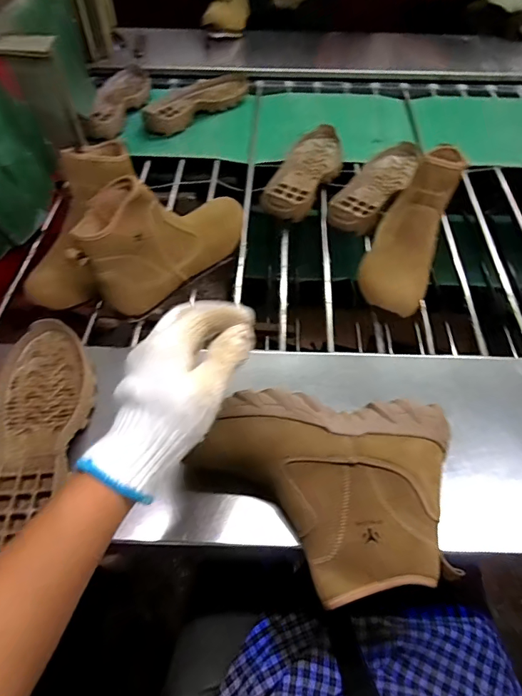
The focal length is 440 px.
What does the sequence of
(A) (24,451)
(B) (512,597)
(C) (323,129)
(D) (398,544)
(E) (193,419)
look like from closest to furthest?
(E) (193,419) → (D) (398,544) → (A) (24,451) → (C) (323,129) → (B) (512,597)

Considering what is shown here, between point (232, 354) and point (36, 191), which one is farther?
point (36, 191)

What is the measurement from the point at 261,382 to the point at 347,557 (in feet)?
0.752

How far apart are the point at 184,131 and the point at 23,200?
0.394 metres

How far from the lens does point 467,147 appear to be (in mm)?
932

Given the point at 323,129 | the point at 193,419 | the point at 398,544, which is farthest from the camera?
the point at 323,129

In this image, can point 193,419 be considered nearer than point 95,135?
Yes

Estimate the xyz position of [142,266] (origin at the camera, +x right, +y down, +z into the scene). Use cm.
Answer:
(-16.1, -11.2, 59.6)

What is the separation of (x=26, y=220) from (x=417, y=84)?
0.930m

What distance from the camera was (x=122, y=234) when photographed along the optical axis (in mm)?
566

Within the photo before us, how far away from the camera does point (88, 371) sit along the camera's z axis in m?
0.527

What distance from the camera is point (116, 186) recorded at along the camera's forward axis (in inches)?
22.43

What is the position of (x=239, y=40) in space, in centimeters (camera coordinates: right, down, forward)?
(-5.7, -80.6, 114.3)

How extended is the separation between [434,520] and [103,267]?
48.0 cm

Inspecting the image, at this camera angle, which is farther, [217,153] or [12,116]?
[217,153]

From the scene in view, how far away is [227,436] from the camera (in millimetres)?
409

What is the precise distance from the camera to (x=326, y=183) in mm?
818

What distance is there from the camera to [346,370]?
0.550 meters

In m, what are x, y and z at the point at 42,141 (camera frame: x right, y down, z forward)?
(-0.372, -0.352, 0.743)

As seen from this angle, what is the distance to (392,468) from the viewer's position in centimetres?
40.2

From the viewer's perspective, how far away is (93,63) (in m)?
1.041

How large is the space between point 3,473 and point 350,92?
3.468ft

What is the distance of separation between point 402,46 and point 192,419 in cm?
138.6
